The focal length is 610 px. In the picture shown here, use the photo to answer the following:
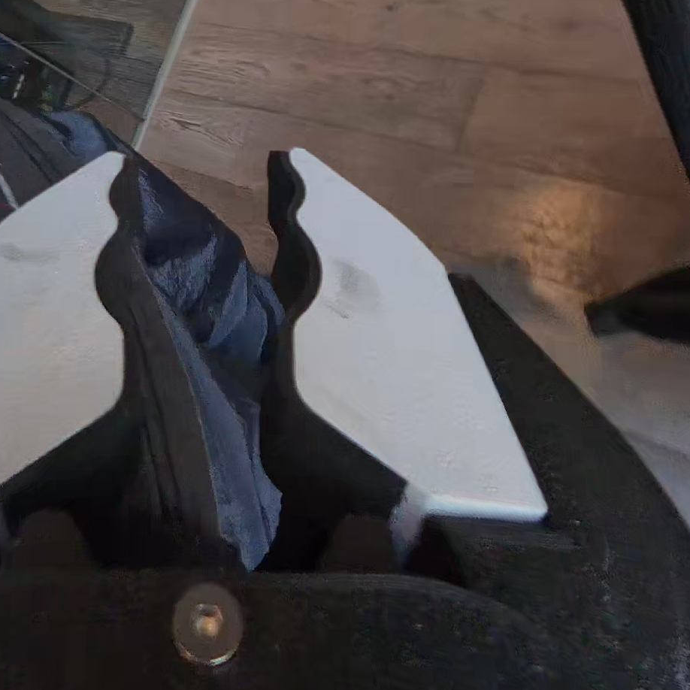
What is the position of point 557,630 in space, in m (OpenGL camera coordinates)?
(0.017, -0.023, -0.066)

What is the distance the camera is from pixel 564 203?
101.4cm

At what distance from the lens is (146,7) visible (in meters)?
1.261

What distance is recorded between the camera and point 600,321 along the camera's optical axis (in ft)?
3.076

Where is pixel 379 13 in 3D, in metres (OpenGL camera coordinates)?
(0.072, 0.637, -1.099)

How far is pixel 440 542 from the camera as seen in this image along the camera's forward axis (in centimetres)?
7.1

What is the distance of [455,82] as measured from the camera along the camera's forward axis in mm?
1059

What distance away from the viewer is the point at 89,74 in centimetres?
130.4

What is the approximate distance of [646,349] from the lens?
987mm

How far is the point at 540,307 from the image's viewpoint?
1.026 m

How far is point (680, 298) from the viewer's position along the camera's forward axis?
48.9 cm

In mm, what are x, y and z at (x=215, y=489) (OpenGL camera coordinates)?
(-48, -49, -227)
